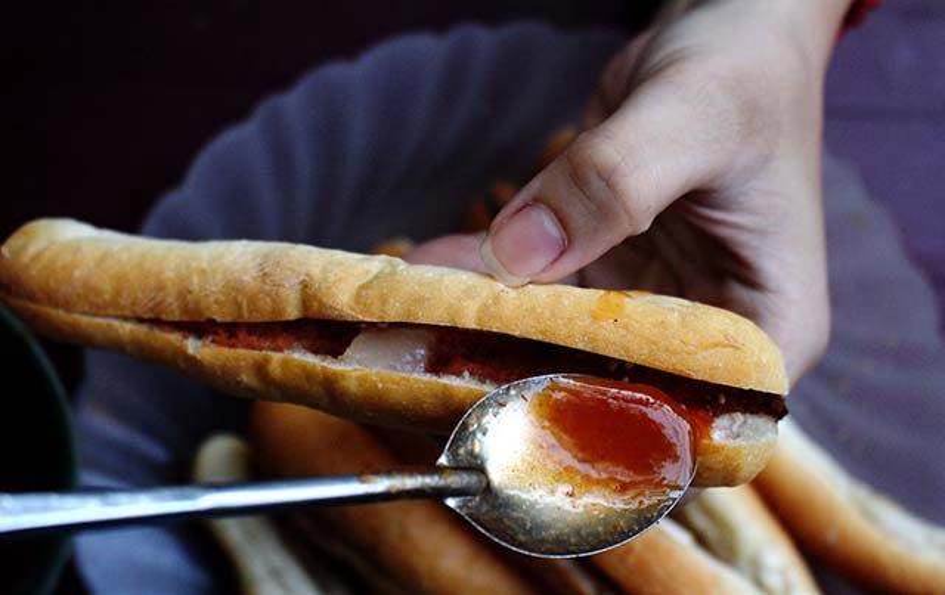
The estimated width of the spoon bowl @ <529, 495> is 35 mm.
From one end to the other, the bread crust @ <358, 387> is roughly 144 mm.
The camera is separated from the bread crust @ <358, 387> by 261 mm.
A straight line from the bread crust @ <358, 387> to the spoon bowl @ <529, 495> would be 38 mm long.
